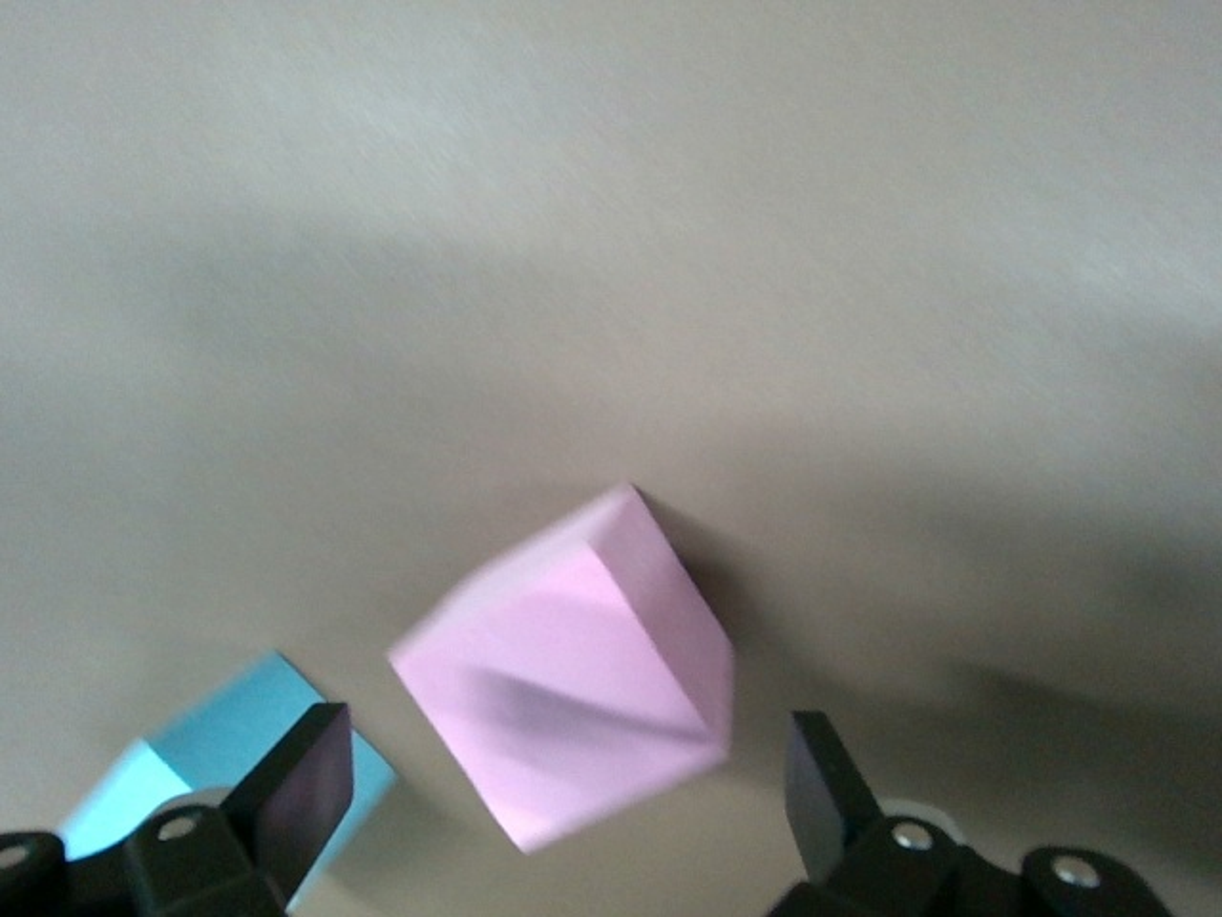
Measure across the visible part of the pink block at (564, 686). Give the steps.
Actual size ≈ 7.9 cm
Opposite edges: (455, 753), (703, 602)
Size in the image = √((703 − 455)² + (753 − 602)²) = 290 px
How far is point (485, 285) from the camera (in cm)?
21.9
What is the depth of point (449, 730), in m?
0.182
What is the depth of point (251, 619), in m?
0.259
